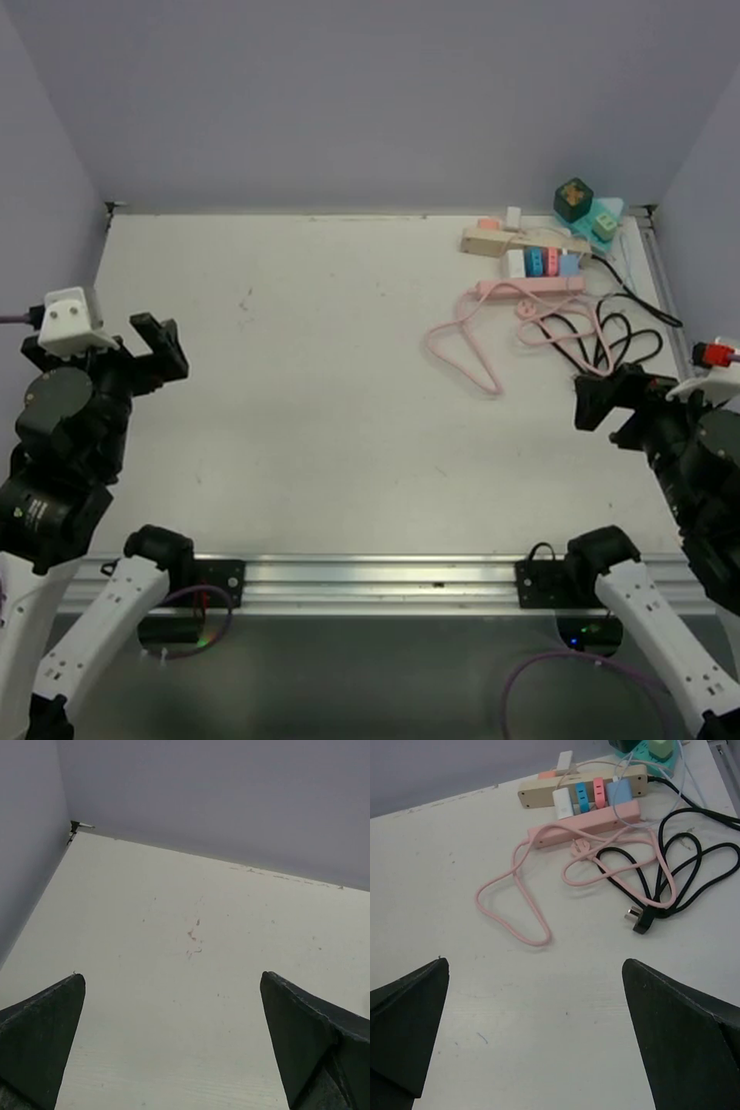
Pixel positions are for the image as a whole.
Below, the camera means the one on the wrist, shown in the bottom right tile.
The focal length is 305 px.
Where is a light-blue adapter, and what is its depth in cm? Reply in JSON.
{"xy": [620, 790], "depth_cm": 51.9}
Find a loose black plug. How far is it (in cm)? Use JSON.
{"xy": [641, 921], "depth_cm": 43.8}
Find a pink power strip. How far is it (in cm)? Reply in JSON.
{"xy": [586, 821], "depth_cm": 53.1}
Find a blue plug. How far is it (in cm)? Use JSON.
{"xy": [582, 796], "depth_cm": 53.6}
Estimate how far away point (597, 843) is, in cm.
55.1
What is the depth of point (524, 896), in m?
0.548
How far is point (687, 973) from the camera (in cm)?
42.0
